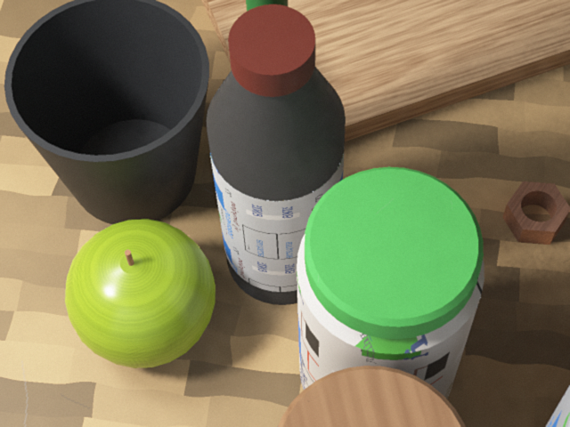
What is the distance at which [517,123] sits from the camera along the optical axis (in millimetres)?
566

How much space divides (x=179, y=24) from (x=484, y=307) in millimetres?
188

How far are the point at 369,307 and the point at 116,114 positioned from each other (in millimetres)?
228

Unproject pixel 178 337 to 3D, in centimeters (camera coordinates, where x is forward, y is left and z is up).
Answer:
(47.4, 4.4, -5.2)

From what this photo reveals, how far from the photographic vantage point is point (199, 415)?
498mm

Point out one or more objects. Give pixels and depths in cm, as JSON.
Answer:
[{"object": "nut", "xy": [542, 199], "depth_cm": 53.8}, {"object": "jar", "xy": [388, 277], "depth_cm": 38.5}]

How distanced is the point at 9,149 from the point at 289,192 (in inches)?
7.70

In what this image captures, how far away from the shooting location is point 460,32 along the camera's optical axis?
57.6 centimetres

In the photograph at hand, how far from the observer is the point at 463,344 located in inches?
16.93

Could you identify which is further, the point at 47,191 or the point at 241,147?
the point at 47,191

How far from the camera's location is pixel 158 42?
20.44 inches

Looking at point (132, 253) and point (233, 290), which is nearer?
point (132, 253)

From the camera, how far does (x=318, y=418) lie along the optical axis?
385 millimetres

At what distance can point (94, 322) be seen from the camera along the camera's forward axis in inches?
18.40

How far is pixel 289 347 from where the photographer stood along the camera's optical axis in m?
0.512

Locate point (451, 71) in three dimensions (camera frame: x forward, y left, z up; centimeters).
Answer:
(56.5, -8.3, 7.1)

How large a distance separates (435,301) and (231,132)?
98 millimetres

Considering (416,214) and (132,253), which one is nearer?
(416,214)
